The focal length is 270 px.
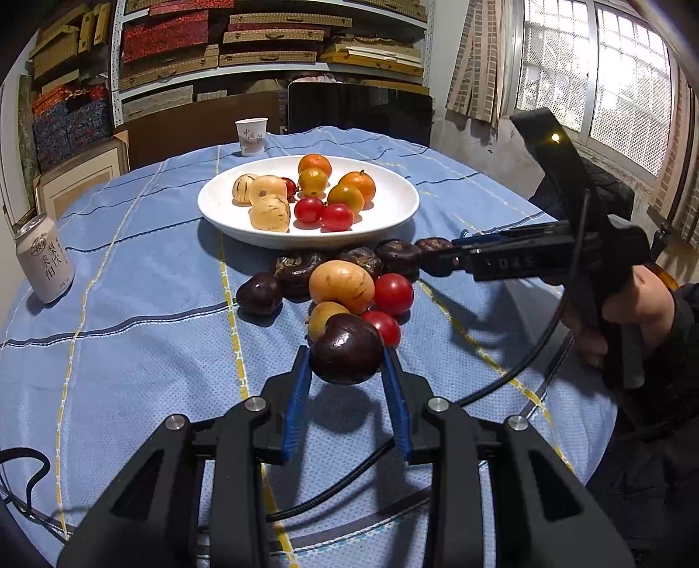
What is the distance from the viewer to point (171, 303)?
18.5cm

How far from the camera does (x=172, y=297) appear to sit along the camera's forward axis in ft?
0.625

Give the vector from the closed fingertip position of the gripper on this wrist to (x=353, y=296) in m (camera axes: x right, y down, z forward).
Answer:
(0.005, -0.029, 0.038)

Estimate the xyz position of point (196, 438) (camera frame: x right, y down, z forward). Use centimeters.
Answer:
(-4.5, 4.6, 6.3)

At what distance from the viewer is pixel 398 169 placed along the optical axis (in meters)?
0.447

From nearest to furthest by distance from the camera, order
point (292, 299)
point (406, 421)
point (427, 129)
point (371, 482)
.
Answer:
point (406, 421) → point (371, 482) → point (292, 299) → point (427, 129)

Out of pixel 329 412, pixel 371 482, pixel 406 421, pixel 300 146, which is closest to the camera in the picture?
pixel 406 421

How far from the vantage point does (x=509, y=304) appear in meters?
0.209

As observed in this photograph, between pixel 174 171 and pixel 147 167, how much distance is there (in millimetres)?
169

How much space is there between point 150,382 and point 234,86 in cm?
154.6

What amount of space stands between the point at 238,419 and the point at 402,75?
1.957m

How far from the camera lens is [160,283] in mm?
202

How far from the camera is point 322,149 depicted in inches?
22.11

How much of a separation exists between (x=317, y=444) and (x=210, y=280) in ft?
0.523

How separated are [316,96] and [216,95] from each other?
540mm

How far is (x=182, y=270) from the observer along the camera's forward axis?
0.711 feet

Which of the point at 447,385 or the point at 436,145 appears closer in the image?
the point at 447,385

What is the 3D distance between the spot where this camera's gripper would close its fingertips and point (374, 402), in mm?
36

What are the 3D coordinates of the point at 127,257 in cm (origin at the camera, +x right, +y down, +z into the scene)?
(-24.5, -3.4, 22.7)

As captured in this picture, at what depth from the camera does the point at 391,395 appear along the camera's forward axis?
0.091m

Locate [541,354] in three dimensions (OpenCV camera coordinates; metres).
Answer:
(0.152, 0.051, 0.164)

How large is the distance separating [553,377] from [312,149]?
61.8 cm

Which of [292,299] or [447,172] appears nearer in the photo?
[292,299]

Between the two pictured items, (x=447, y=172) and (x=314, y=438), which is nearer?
(x=314, y=438)

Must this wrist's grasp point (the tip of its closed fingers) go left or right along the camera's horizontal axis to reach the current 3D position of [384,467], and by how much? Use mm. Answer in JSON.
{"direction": "right", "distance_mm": 20}

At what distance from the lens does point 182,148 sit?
1036mm

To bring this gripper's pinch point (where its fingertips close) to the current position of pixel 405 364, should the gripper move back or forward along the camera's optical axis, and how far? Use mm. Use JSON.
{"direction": "forward", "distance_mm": 34}
